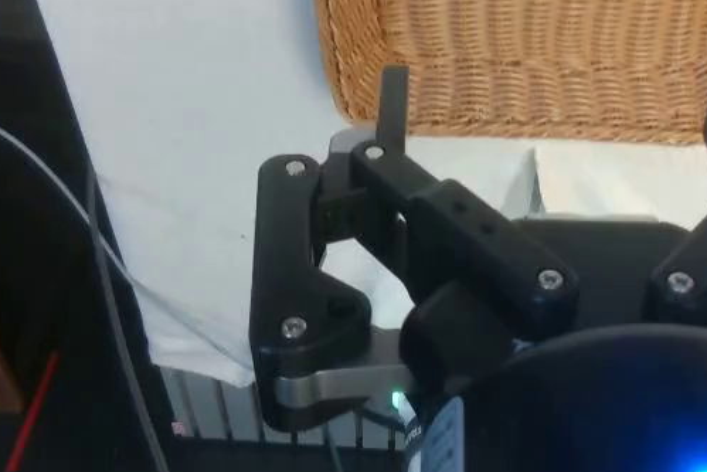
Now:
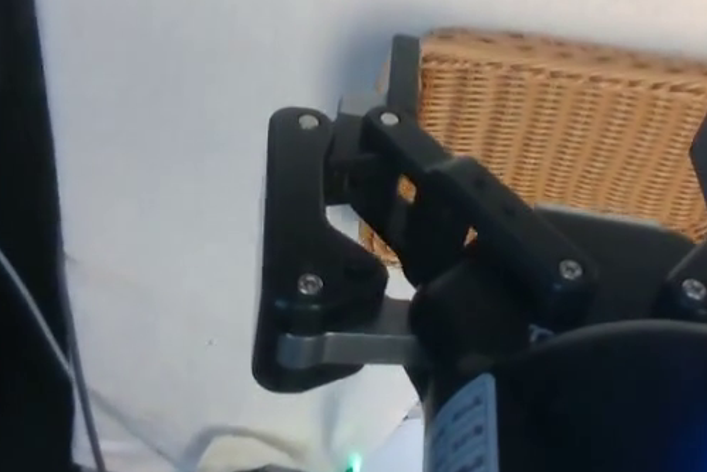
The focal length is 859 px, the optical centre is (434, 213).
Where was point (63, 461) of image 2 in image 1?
[143, 362]
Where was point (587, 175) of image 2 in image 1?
[565, 18]
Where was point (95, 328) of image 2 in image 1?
[137, 229]
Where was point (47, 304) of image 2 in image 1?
[89, 208]
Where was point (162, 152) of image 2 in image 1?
[149, 44]
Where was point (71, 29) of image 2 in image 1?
out of view
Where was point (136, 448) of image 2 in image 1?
[203, 346]
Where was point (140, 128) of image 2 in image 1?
[124, 21]
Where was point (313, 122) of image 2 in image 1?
moved
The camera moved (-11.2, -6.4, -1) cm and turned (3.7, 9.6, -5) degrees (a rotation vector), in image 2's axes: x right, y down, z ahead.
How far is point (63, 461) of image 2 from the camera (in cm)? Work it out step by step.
Same point in image 1: (143, 362)
Lens distortion: small
With the camera's turn undone = (143, 362) rotated by (-3.7, -9.6, 5) degrees = (-50, 399)
Parallax in x = -50 - 63 = -113 px
Pixels from centre = -50 - 434 = -484 px
Depth = (focal length * move right - pixels from centre * move ahead) / parallax = (859 * (-11.2) - (-484) * (-1)) / (-113) = (-9620.8 - 484) / (-113) = -10104.8 / (-113) = 89.4 cm
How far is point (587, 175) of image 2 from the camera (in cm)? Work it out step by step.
Same point in image 1: (565, 18)
Lens distortion: small
With the camera's turn undone = (565, 18) rotated by (-3.7, -9.6, 5) degrees = (433, 83)
Parallax in x = 433 - 587 = -154 px
Pixels from centre = 433 - 434 = -1 px
Depth = (focal length * move right - pixels from centre * move ahead) / parallax = (859 * (-11.2) - (-1) * (-1)) / (-154) = (-9620.8 - 1) / (-154) = -9621.8 / (-154) = 62.5 cm
